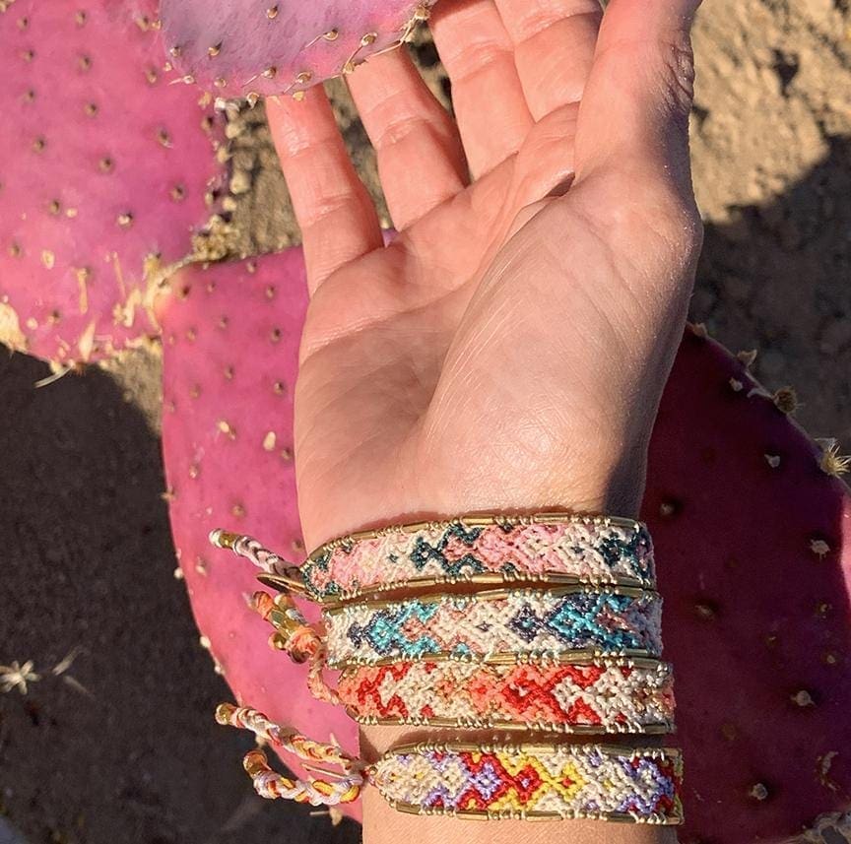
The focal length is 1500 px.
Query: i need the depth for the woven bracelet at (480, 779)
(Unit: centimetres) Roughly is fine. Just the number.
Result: 24
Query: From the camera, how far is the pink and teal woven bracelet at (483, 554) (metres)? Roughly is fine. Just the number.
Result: 0.24
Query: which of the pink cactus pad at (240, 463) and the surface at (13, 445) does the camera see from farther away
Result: surface at (13, 445)
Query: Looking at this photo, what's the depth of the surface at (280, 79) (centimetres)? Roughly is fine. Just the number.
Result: 29
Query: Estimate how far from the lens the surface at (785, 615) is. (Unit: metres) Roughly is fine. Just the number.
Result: 0.29
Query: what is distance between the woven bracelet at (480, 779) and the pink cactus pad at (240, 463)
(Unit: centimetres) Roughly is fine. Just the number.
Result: 12
